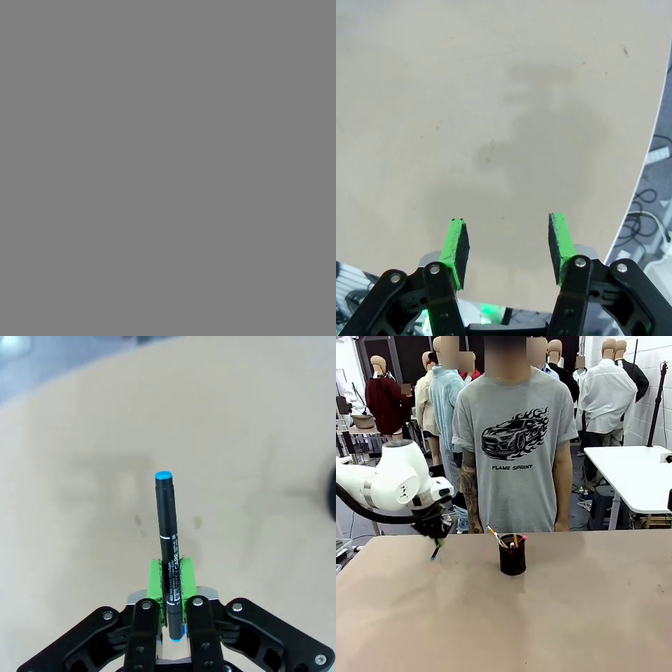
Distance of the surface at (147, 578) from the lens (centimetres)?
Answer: 25.3 cm
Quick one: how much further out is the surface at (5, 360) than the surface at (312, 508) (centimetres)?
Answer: 81.4 cm
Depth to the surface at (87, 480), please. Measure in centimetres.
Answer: 24.2 cm
